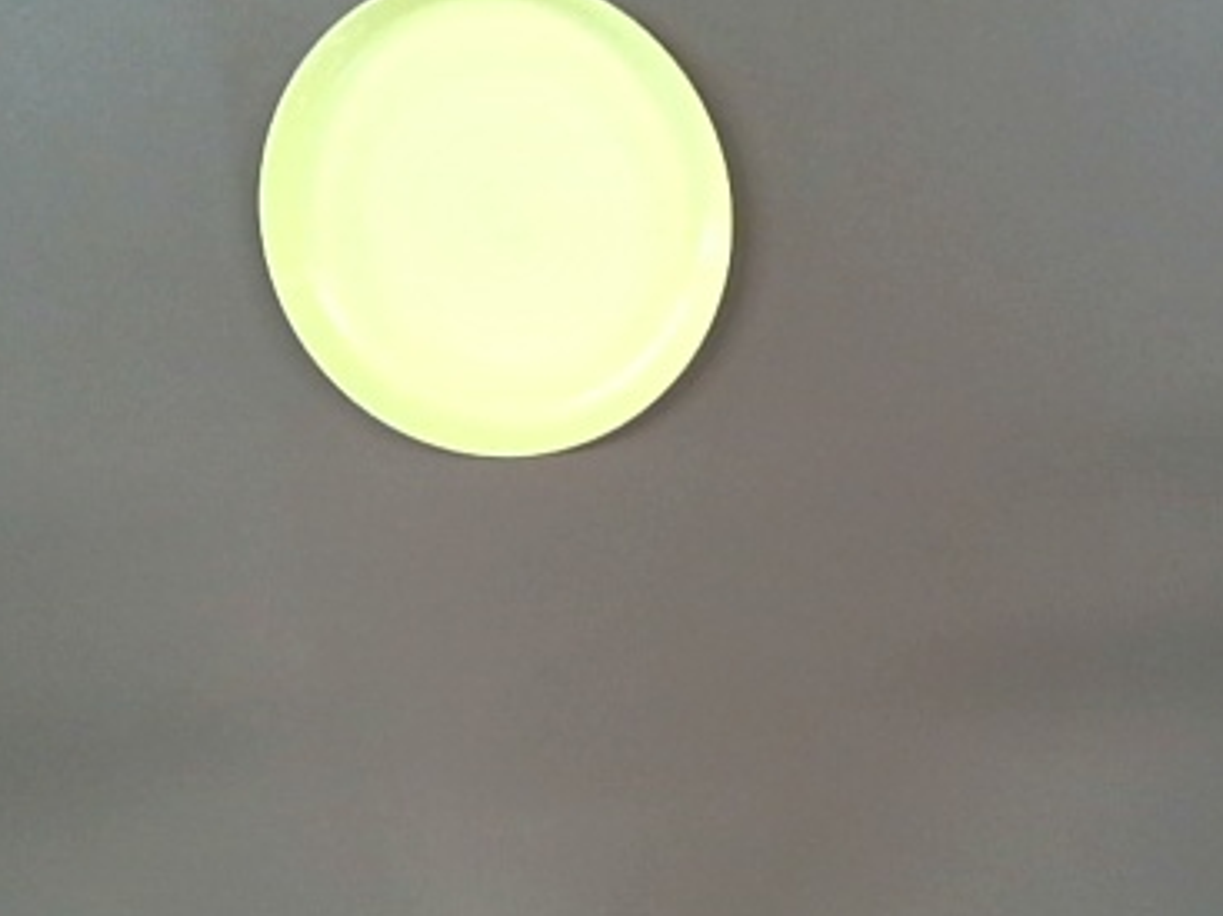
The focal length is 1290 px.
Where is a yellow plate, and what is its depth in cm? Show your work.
Pixel: (494, 171)
Edges: (261, 211), (731, 211)
Span in the image = 731 - 261 = 470 px
Physical span ~ 18.5 cm
Distance from the camera = focal length * physical span / span in the image = 1290 * 18.5 / 470 = 50.8 cm
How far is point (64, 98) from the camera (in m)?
0.50
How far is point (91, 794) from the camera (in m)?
0.61
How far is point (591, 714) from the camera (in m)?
0.60
